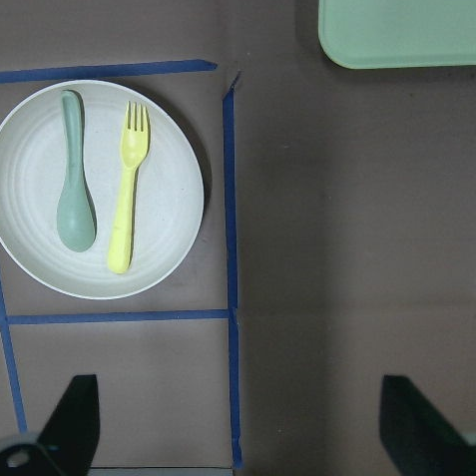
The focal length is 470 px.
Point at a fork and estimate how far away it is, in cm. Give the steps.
Position in the image: (134, 142)
Edge pixels: (119, 273), (139, 104)
Span in the image = √((139 − 119)² + (273 − 104)²) = 170 px
Physical span ≈ 16.0 cm
Distance from the camera = focal length × physical span ÷ span in the image = 470 × 16.0 ÷ 170 = 44.2 cm
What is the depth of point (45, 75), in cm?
41.5
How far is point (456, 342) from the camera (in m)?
0.478
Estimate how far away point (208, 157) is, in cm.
43.2
